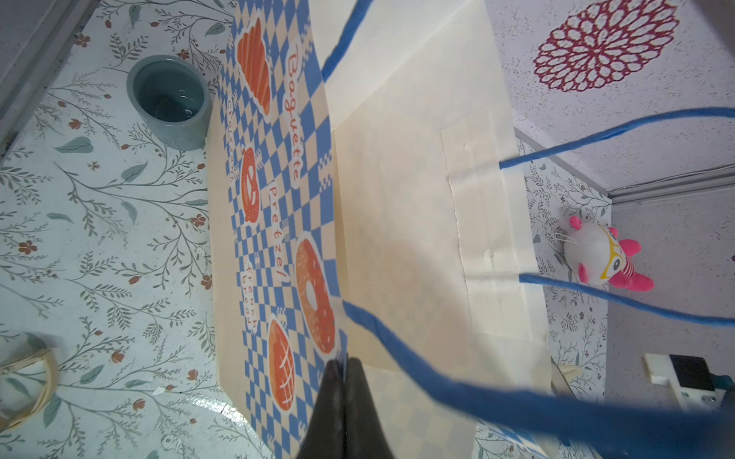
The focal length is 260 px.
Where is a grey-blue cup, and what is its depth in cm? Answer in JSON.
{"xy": [167, 87], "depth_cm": 31.3}
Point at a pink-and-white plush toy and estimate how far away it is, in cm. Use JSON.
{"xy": [598, 255], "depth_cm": 52.5}
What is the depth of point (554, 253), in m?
0.589
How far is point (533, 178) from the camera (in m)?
0.593
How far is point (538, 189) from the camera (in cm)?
59.6
